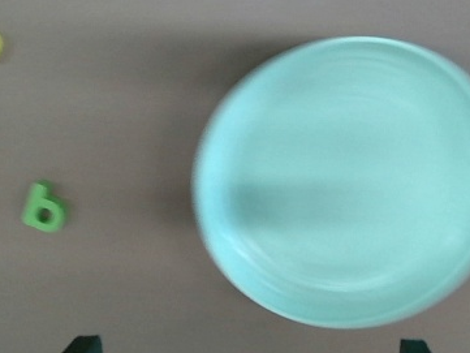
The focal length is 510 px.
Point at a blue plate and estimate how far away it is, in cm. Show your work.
Pixel: (354, 166)
Edge pixels: (352, 38), (352, 327)
Apparent size = 327 - 38 = 289 px
True size ≈ 19.5 cm
Distance from the camera = focal length * true size / apparent size = 510 * 19.5 / 289 = 34.4 cm
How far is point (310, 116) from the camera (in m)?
0.324
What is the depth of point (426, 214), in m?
0.348
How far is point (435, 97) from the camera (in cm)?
32.0
